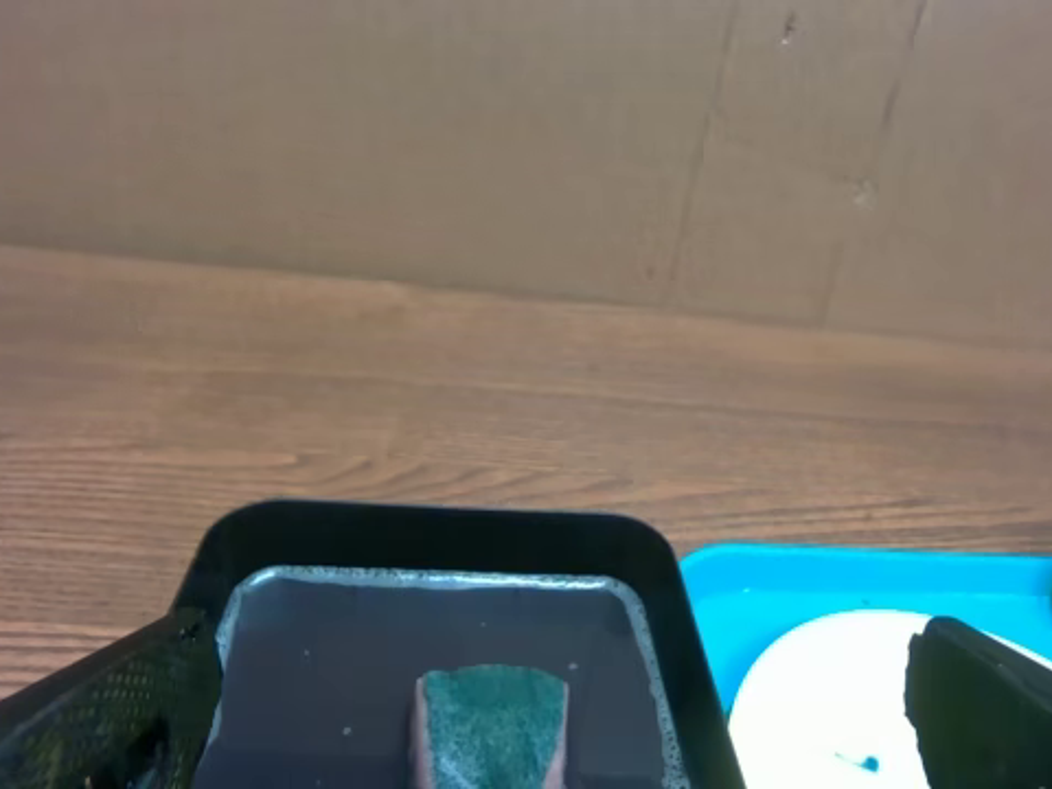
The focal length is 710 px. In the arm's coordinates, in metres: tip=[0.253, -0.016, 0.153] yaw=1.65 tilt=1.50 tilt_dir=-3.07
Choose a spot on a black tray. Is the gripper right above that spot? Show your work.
Black tray: at (435, 538)
Spot straight below the gripper: below the image
Gap right in the image ≈ -0.036 m
Gap up in the image ≈ 0.162 m
Image right, in the arm's axes = (cos(yaw), sin(yaw)) = (cos(1.65), sin(1.65)) = (-0.079, 0.997)
Image up, in the arm's axes = (-sin(yaw), cos(yaw)) = (-0.997, -0.079)
Move = gap right × image right + gap up × image up = -0.036 × (-0.079, 0.997) + 0.162 × (-0.997, -0.079) = (-0.159, -0.049) m
Goal = tip + move = (0.253, -0.016) + (-0.159, -0.049) = (0.094, -0.065) m
Length of the move = √((-0.159)² + (-0.049)²) = 0.166 m
Lined up (within 0.02 m)? 0.166 ≥ 0.02, so no
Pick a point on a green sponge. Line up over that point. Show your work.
Green sponge: at (492, 724)
Spot straight below the gripper: below the image
Gap right in the image ≈ -0.004 m
Gap up in the image ≈ 0.079 m
Image right, in the arm's axes = (cos(yaw), sin(yaw)) = (cos(1.65), sin(1.65)) = (-0.079, 0.997)
Image up, in the arm's axes = (-sin(yaw), cos(yaw)) = (-0.997, -0.079)
Move = gap right × image right + gap up × image up = -0.004 × (-0.079, 0.997) + 0.079 × (-0.997, -0.079) = (-0.078, -0.010) m
Goal = tip + move = (0.253, -0.016) + (-0.078, -0.010) = (0.175, -0.026) m
Length of the move = √((-0.078)² + (-0.010)²) = 0.079 m
Lined up before moving (within 0.02 m)? 0.079 ≥ 0.02, so no
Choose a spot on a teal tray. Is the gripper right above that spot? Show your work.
Teal tray: at (849, 592)
Spot straight below the gripper: below the image
Gap right in the image ≈ 0.161 m
Gap up in the image ≈ 0.183 m
Image right, in the arm's axes = (cos(yaw), sin(yaw)) = (cos(1.65), sin(1.65)) = (-0.079, 0.997)
Image up, in the arm's axes = (-sin(yaw), cos(yaw)) = (-0.997, -0.079)
Move = gap right × image right + gap up × image up = 0.161 × (-0.079, 0.997) + 0.183 × (-0.997, -0.079) = (-0.195, 0.146) m
Goal = tip + move = (0.253, -0.016) + (-0.195, 0.146) = (0.058, 0.130) m
Length of the move = √((-0.195)² + 0.146²) = 0.244 m
Lined up (within 0.02 m)? 0.244 ≥ 0.02, so no
